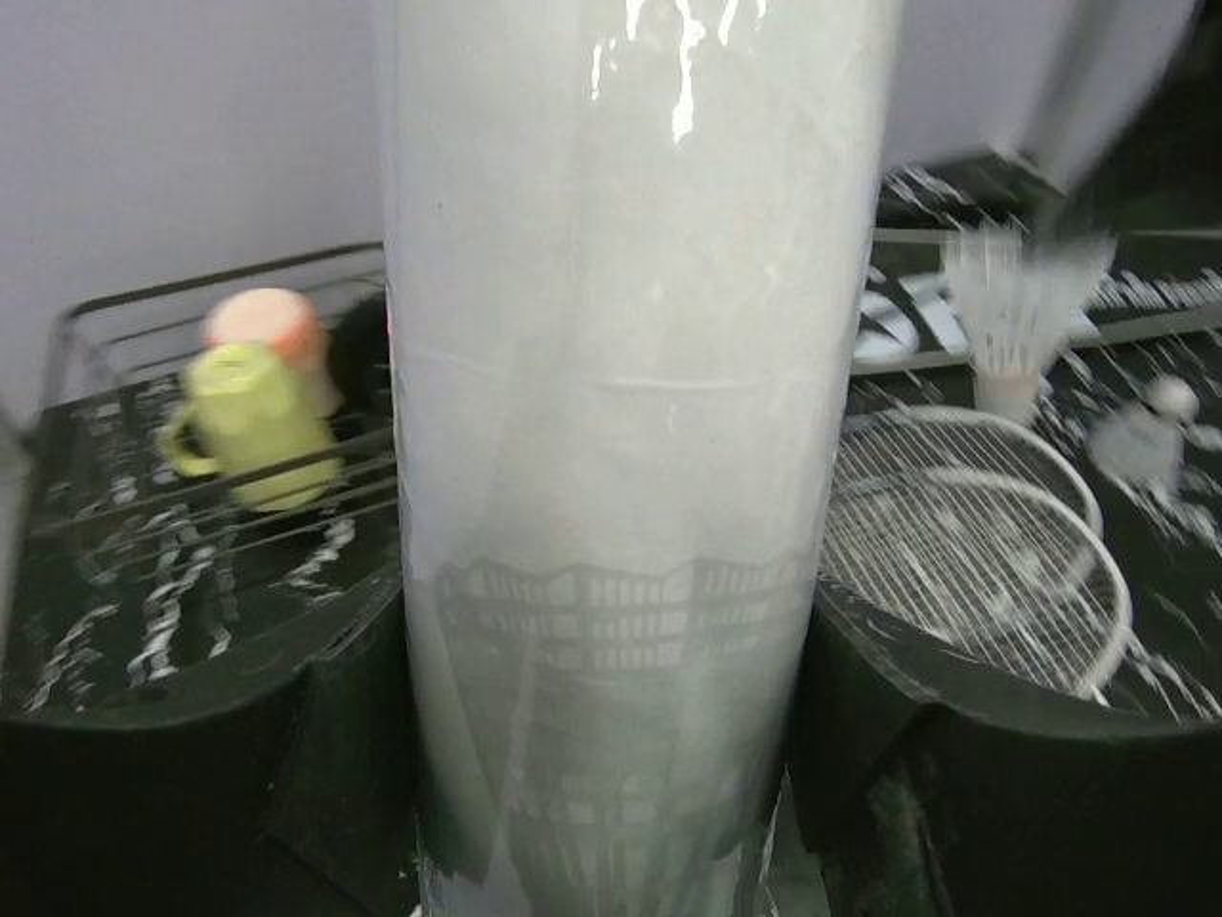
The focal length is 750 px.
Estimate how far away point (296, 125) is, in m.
0.604
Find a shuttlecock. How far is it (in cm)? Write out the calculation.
Pixel: (1020, 295)
Edge pixels: (945, 272), (1069, 336)
Span in the image = √((1069 − 945)² + (336 − 272)²) = 140 px
Real span ≈ 5.8 cm
Depth = focal length × real span ÷ span in the image = 750 × 5.8 ÷ 140 = 31.1 cm
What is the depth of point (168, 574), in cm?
56.5
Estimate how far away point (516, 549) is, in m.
0.092
